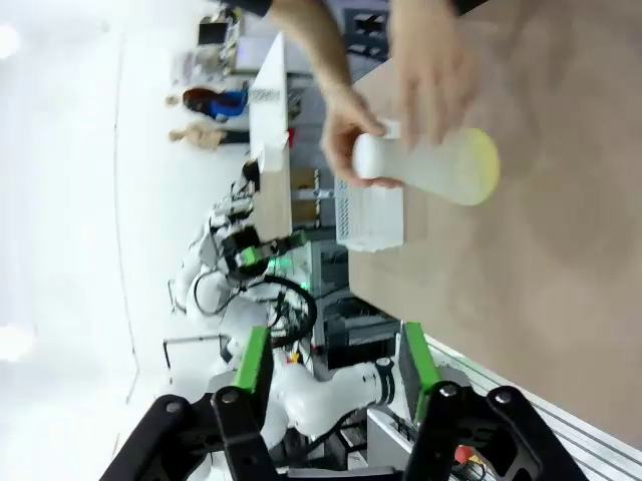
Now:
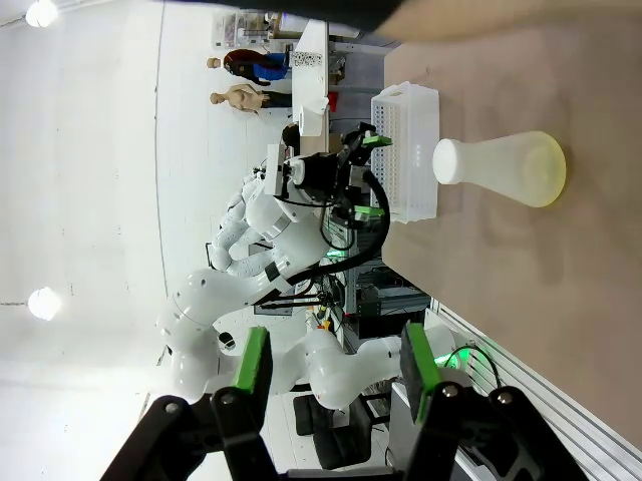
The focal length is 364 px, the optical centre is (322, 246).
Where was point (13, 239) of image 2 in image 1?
out of view
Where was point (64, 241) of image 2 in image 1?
[27, 281]
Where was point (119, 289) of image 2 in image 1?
[83, 330]
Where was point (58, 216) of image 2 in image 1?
[20, 257]
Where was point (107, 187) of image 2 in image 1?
[68, 227]
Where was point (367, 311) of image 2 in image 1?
[335, 341]
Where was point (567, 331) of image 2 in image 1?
[539, 338]
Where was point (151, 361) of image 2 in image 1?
[120, 400]
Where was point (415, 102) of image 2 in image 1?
hidden
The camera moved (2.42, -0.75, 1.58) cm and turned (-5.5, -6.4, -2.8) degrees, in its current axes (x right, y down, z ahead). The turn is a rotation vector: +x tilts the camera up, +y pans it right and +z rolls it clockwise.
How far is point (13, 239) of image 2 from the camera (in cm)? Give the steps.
Same point in image 1: out of view, so can't triangulate
Depth ≈ 358.6 cm
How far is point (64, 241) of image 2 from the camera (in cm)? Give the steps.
Same point in image 1: (27, 281)
Lens distortion: too large to triangulate
Depth ≈ 381.3 cm
